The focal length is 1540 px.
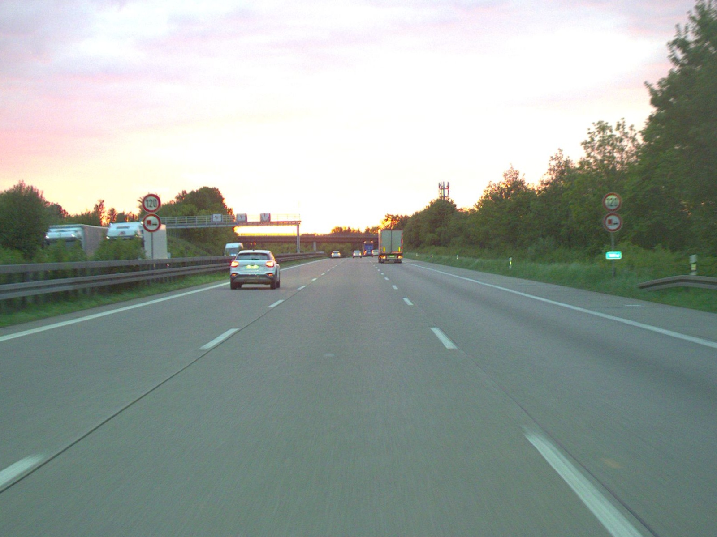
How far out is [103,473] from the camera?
34.5 ft

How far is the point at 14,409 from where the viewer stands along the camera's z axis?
14.6m

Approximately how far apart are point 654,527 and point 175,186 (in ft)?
169

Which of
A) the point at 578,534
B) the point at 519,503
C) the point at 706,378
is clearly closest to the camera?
the point at 578,534

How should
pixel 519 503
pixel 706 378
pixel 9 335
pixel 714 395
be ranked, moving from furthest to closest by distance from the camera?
1. pixel 9 335
2. pixel 706 378
3. pixel 714 395
4. pixel 519 503

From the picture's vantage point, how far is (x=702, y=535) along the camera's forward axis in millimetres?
8240

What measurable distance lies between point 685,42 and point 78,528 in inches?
1913

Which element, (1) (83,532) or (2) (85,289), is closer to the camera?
(1) (83,532)

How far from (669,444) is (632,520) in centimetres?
347

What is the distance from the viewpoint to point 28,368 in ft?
64.9

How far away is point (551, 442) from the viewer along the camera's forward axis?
12.2 metres

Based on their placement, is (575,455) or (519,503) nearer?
(519,503)

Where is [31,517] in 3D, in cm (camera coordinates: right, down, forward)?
(-187, 142, 880)

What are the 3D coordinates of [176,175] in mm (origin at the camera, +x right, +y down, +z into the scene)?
(-7006, -3551, 59090)

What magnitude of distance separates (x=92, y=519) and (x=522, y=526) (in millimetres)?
2436

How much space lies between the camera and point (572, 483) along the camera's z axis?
10.1 metres

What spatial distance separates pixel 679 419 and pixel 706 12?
43091mm

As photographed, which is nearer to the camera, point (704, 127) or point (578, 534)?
point (578, 534)

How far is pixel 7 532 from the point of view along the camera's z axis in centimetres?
837

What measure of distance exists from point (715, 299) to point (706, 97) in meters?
17.2

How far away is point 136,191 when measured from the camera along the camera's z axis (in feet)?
194

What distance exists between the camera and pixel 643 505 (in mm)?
9211

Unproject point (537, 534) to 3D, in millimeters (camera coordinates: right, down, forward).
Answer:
(968, 1424, 8275)
